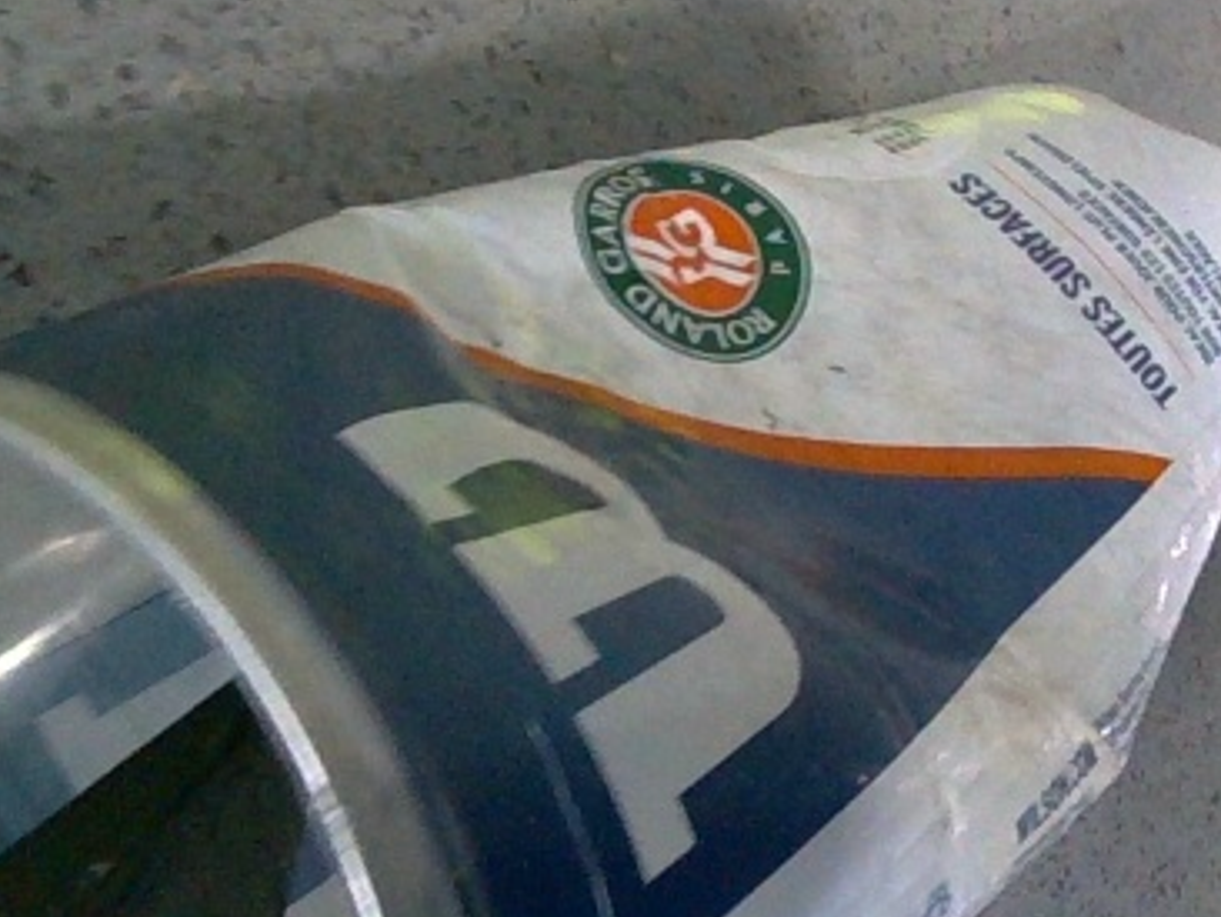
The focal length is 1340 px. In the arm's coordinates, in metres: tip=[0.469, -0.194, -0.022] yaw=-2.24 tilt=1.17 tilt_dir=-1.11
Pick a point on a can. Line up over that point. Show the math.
Can: at (688, 545)
Going straight down, the gripper lands at: (804, 718)
Error right in the image ≈ -0.005 m
Error up in the image ≈ 0.015 m
Image right, in the arm's axes = (cos(yaw), sin(yaw)) = (cos(-2.24), sin(-2.24)) = (-0.620, -0.784)
Image up, in the arm's axes = (-sin(yaw), cos(yaw)) = (0.784, -0.620)
Move = error right × image right + error up × image up = -0.005 × (-0.620, -0.784) + 0.015 × (0.784, -0.620) = (0.015, -0.005) m
Target = tip + move = (0.469, -0.194) + (0.015, -0.005) = (0.484, -0.199) m
Length of the move = √(0.015² + (-0.005)²) = 0.016 m
Already lined up (within 0.02 m)? 0.016 < 0.02, so yes
